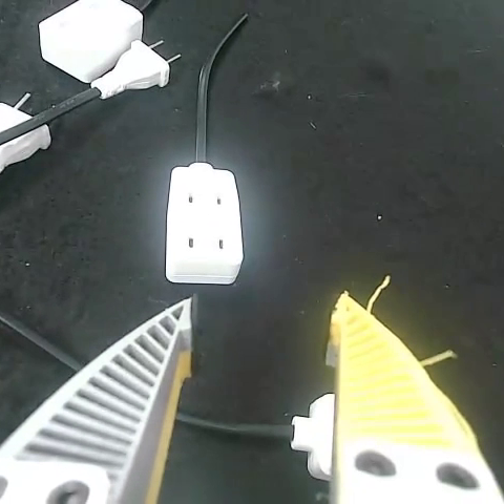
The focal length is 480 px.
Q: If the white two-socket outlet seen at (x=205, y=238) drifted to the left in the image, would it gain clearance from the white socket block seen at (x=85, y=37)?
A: No.
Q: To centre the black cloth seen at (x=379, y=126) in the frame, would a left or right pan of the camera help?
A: Right.
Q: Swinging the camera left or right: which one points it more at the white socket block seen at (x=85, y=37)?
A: Left.
